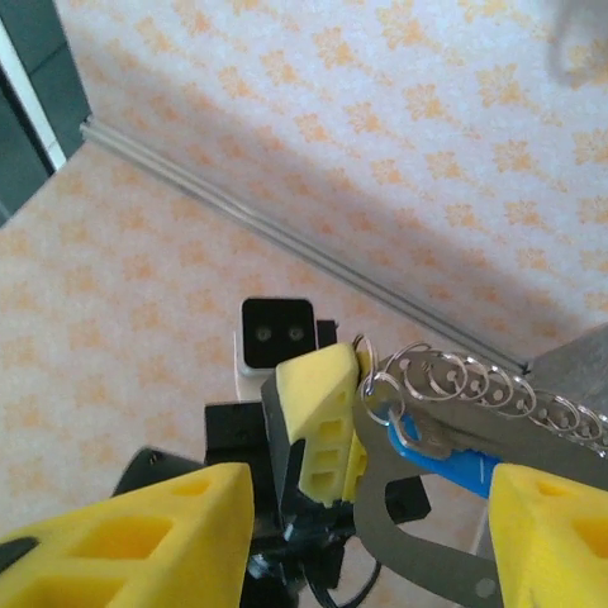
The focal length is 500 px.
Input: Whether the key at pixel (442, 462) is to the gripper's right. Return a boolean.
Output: True
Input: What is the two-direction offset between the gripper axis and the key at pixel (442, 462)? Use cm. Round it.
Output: Right: 2 cm, down: 5 cm.
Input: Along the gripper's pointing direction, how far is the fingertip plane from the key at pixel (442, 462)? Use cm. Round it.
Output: 6 cm.
